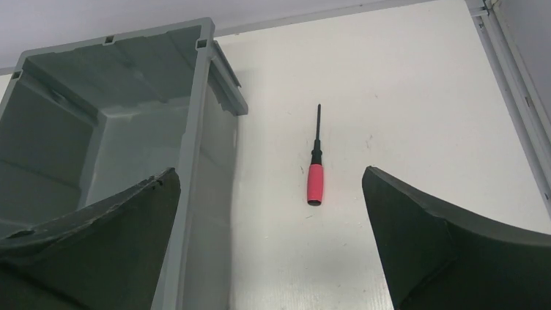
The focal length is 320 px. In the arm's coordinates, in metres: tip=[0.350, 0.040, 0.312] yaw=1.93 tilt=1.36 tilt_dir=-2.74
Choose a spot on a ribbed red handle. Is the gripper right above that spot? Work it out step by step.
Ribbed red handle: pixel (316, 168)
Going straight down, the gripper lands at: (322, 253)
Gap right in the picture ~ -0.001 m
Gap up in the picture ~ 0.108 m
Picture right, in the arm's axes = (cos(yaw), sin(yaw)) = (cos(1.93), sin(1.93)) = (-0.352, 0.936)
Picture up, in the arm's axes = (-sin(yaw), cos(yaw)) = (-0.936, -0.352)
Move = gap right * picture right + gap up * picture up = -0.001 * (-0.352, 0.936) + 0.108 * (-0.936, -0.352) = (-0.101, -0.039) m
Goal = tip + move = (0.350, 0.040) + (-0.101, -0.039) = (0.249, 0.001) m
Length of the move = sqrt((-0.101)**2 + (-0.039)**2) = 0.108 m
Lined up (within 0.02 m)? 0.108 >= 0.02, so no
